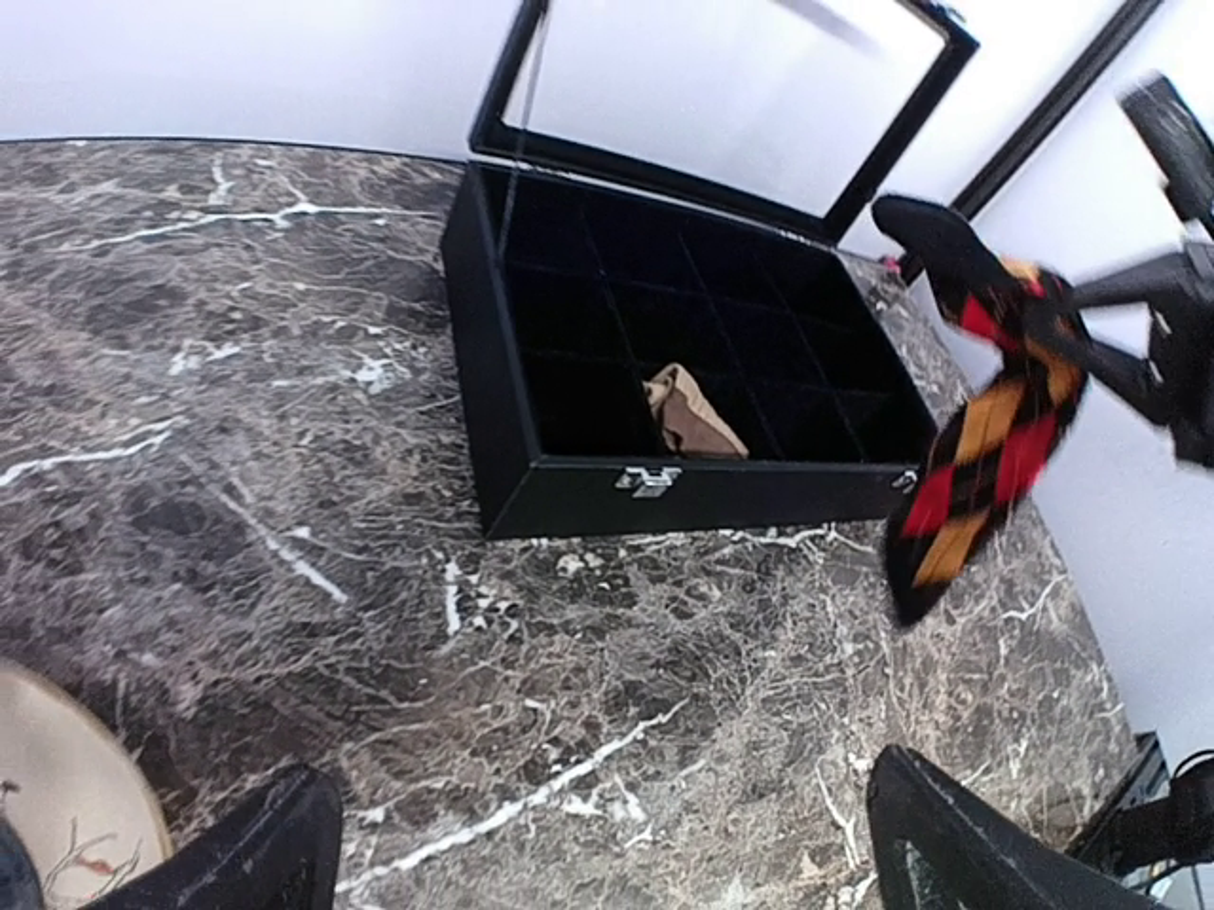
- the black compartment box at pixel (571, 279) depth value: 16 in
